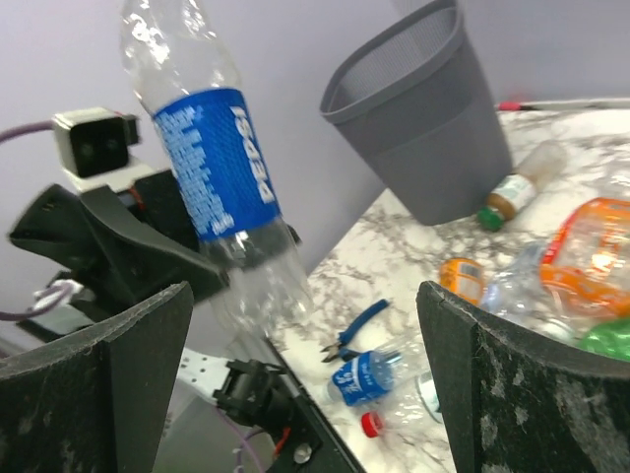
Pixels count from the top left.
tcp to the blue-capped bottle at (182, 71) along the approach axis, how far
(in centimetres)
11.3
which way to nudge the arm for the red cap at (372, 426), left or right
right
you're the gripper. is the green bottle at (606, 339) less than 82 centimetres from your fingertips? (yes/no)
yes
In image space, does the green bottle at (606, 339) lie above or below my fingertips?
below
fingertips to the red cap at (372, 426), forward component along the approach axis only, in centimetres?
5.9
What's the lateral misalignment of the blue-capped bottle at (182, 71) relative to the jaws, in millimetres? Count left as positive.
63
